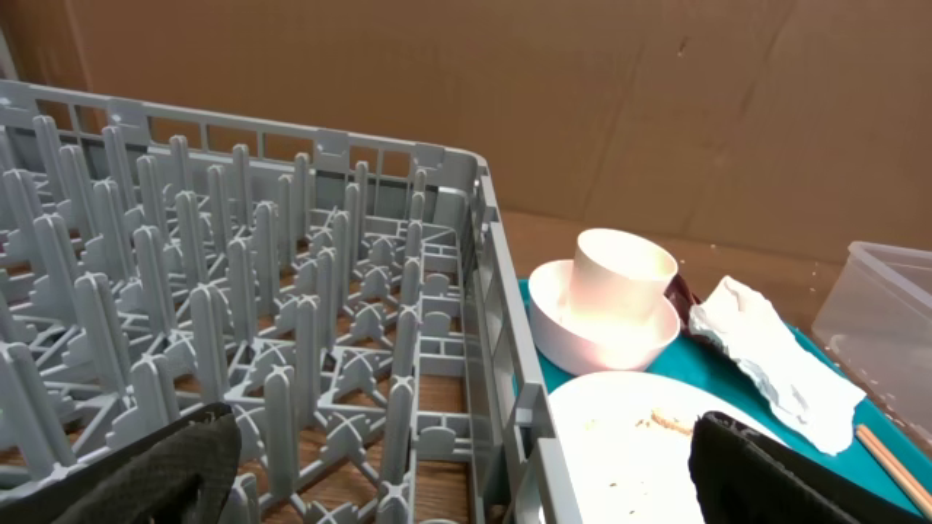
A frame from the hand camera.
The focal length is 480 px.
Prompt: Does a leftward nudge carry the white cup away from the centre or toward the centre of the image?
Response: toward the centre

Prompt: Which side of the plate @ (626, 453) would you tap to send it toward the middle of the picture, right or left?
Response: right

Prompt: Using clock directions with 12 straight ahead, is the plate @ (626, 453) nearer 3 o'clock or 9 o'clock for someone in front of the camera facing it?
Response: 9 o'clock

